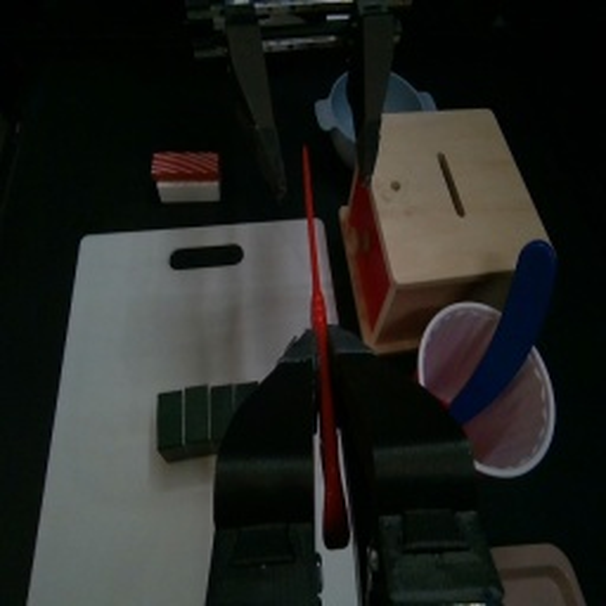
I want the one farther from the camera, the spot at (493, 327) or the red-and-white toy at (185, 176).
the red-and-white toy at (185, 176)

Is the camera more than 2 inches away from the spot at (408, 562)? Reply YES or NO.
YES

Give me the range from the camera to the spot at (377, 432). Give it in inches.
3.1 inches

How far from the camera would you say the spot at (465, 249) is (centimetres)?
31.3 centimetres

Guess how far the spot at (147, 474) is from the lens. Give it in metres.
0.323 metres

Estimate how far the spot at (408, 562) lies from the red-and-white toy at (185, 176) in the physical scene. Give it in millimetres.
418 millimetres

